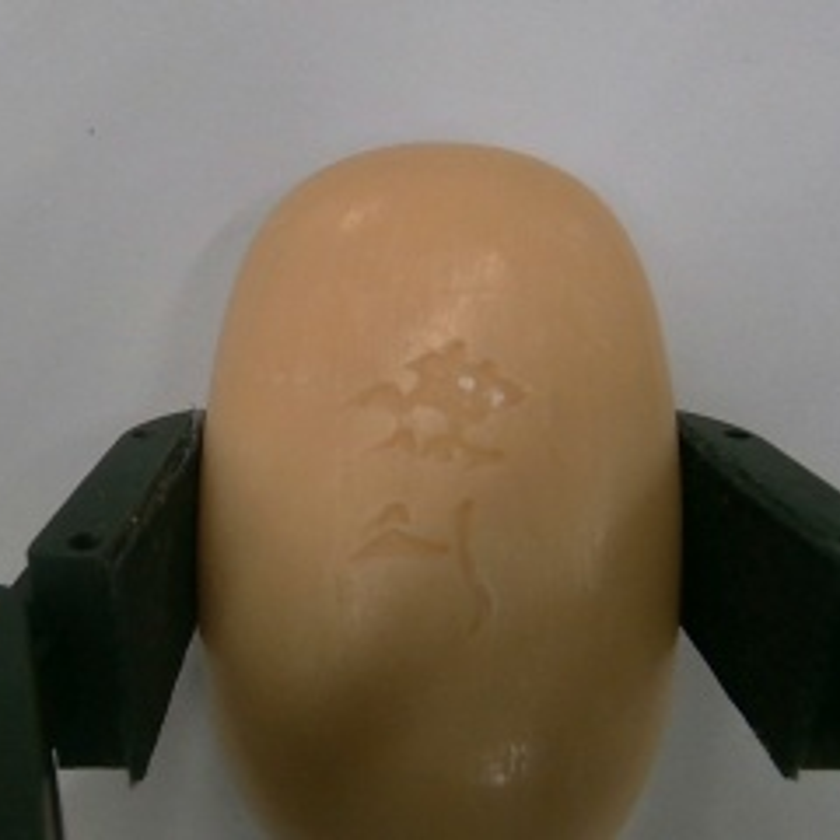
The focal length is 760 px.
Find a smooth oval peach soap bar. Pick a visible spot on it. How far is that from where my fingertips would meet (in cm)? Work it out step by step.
Where the fingertips would meet: pixel (419, 463), depth ≈ 11.2 cm
Smooth oval peach soap bar: pixel (439, 484), depth ≈ 7.5 cm
Ahead = object depth - fingertip depth = 7.5 - 11.2 = -3.7 cm
Right of the fingertips ≈ -0.2 cm
Down from the fingertips ≈ 0.0 cm
Distance = √(ahead² + right² + down²) = √((-3.7)² + (-0.2)² + 0.0²) = 3.7 cm
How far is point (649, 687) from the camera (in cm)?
8.0
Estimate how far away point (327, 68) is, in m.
0.121
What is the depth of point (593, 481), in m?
0.077
